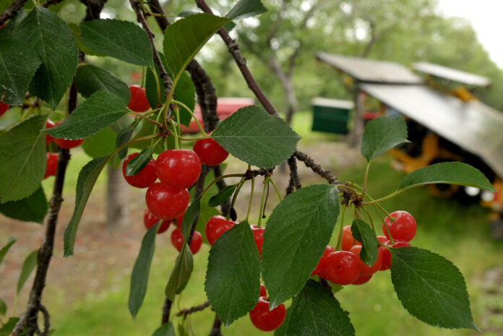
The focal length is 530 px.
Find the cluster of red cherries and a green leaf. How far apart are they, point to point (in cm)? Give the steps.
Cluster of red cherries: pixel (352, 249), depth ≈ 26.7 cm
Green leaf: pixel (298, 239), depth ≈ 23.9 cm
Gap across the image ≈ 3.1 cm
Depth gap = 26.7 - 23.9 = 2.8 cm
Total distance = √(gap across the image² + depth gap²) = √(3.1² + 2.8²) = 4.2 cm
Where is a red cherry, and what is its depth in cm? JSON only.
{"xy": [178, 168], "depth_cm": 24.6}
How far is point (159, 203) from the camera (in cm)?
25.2
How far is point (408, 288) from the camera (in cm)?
25.1
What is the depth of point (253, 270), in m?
0.249
